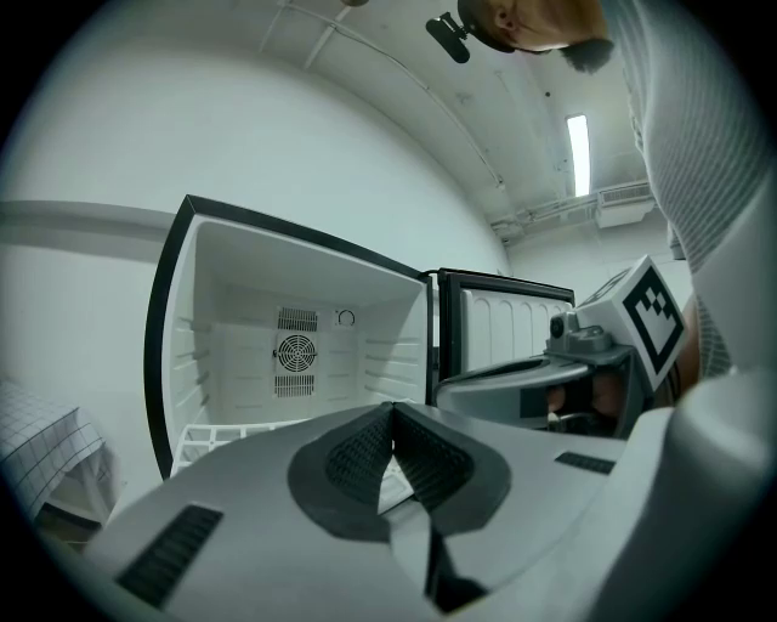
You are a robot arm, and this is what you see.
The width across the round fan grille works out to 82 mm.
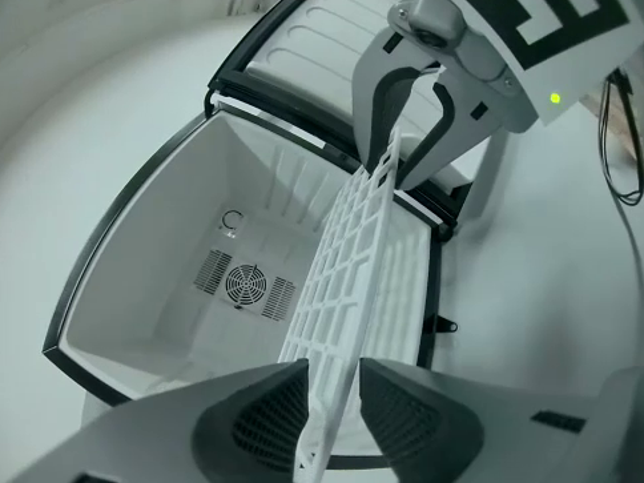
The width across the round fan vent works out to 80 mm.
